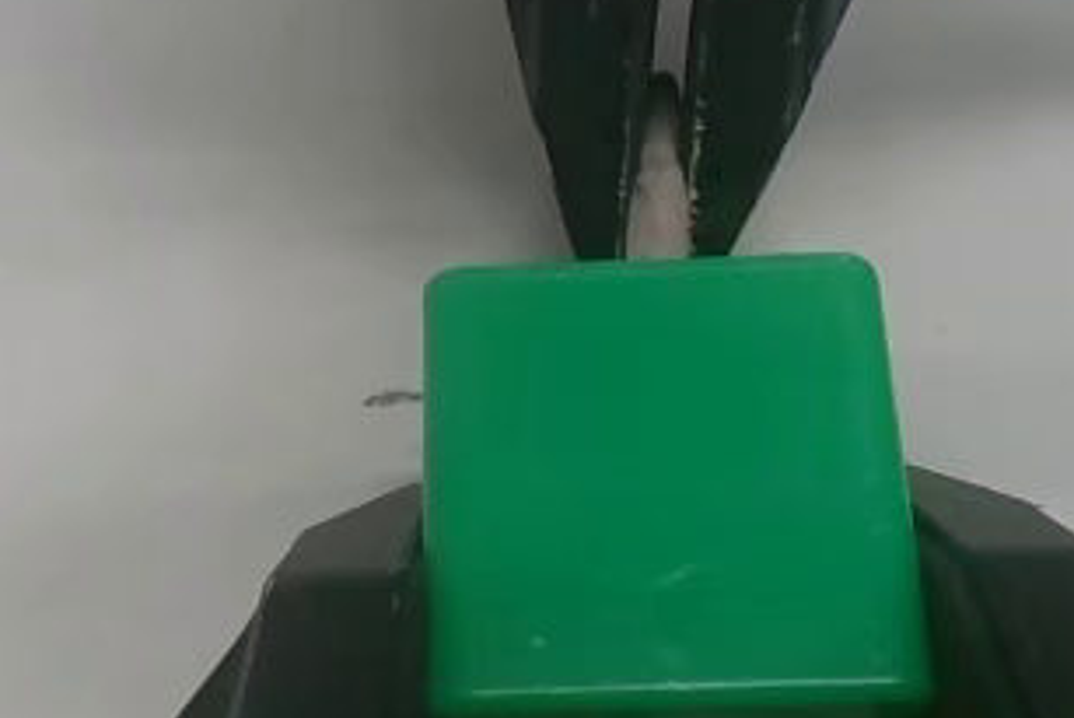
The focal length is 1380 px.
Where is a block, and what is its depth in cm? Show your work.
Location: (666, 488)
Edge pixels: (423, 550), (909, 527)
Size in pixels = sqrt((909 - 423)^2 + (550 - 527)^2) = 487 px
Physical size ≈ 2.8 cm
Depth = focal length * physical size / size in pixels = 1380 * 2.8 / 487 = 7.9 cm
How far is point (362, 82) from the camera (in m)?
0.128
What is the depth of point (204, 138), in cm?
12.5
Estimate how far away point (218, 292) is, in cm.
11.7
